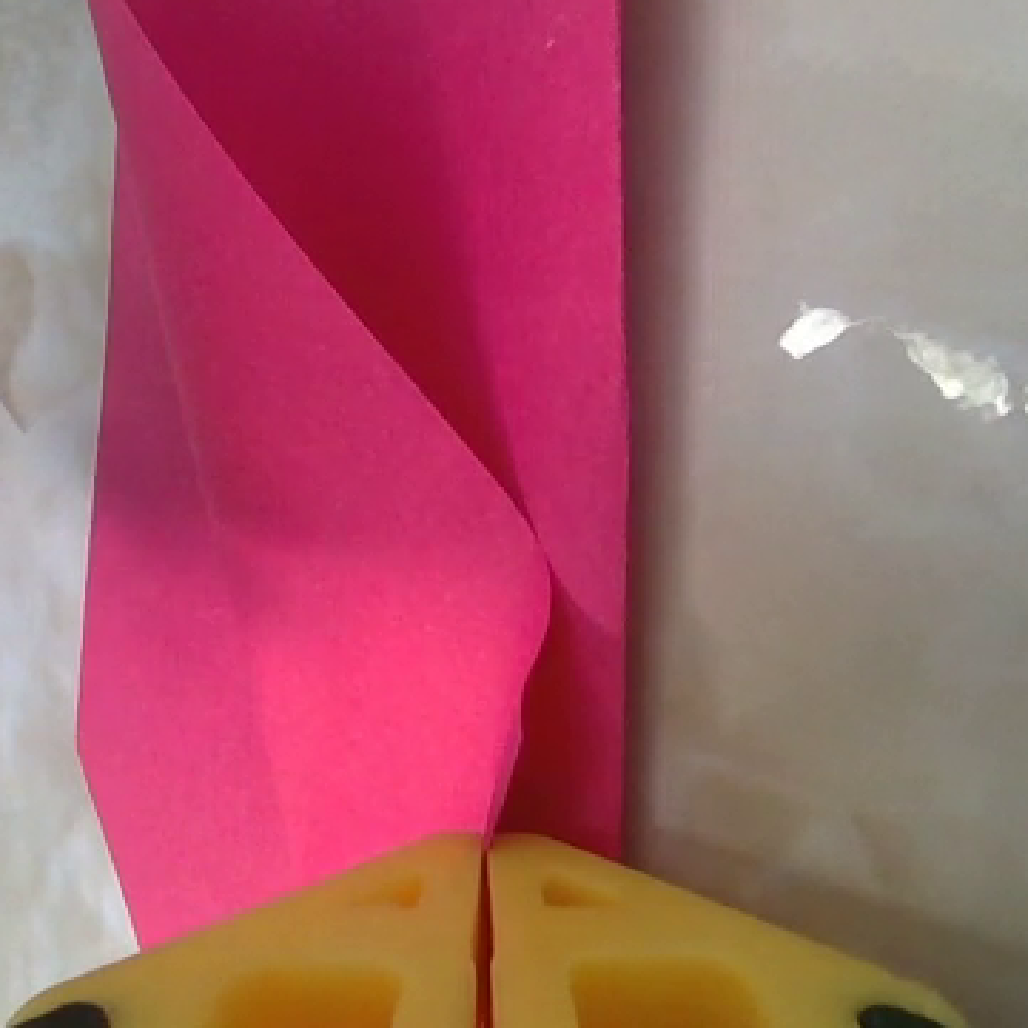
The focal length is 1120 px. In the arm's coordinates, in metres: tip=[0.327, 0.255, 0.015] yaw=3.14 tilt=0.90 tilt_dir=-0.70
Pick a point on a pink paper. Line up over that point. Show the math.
Pink paper: at (354, 596)
Going straight down, the gripper lands at: (552, 869)
Offset right in the image ≈ -0.020 m
Offset up in the image ≈ 0.024 m
Image right, in the arm's axes = (cos(yaw), sin(yaw)) = (cos(3.14), sin(3.14)) = (-1.000, 0.002)
Image up, in the arm's axes = (-sin(yaw), cos(yaw)) = (-0.002, -1.000)
Move = offset right × image right + offset up × image up = -0.020 × (-1.000, 0.002) + 0.024 × (-0.002, -1.000) = (0.020, -0.024) m
New position = tip + move = (0.327, 0.255) + (0.020, -0.024) = (0.347, 0.231) m
Length of the move = √(0.020² + (-0.024)²) = 0.031 m
Lined up to begin with (within 0.02 m)? 0.031 ≥ 0.02, so no
